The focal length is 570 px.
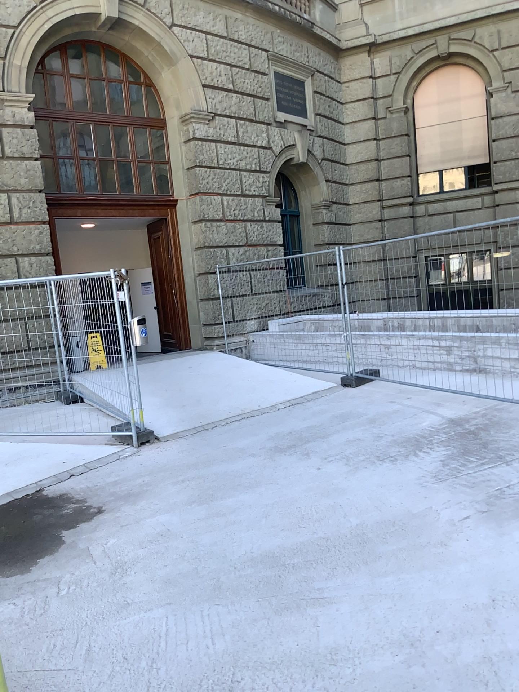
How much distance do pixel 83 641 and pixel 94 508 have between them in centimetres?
182

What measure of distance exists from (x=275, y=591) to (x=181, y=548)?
2.95 feet

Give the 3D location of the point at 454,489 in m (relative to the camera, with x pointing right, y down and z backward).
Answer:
(1.40, 1.08, -4.11)

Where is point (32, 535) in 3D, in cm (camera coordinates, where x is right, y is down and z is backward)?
(-167, 145, -425)

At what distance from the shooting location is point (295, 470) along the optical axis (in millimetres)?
4984

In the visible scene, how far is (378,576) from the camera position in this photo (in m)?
3.09

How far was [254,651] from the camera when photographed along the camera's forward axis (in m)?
2.57

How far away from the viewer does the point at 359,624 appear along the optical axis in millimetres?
2678

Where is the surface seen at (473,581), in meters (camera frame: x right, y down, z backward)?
(1.10, 1.24, -2.93)

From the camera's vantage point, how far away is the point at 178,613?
9.71 ft

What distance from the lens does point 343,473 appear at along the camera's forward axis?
4.76 m

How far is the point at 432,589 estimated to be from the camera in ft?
9.50

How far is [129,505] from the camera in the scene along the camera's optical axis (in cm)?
459

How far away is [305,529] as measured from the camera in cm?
378
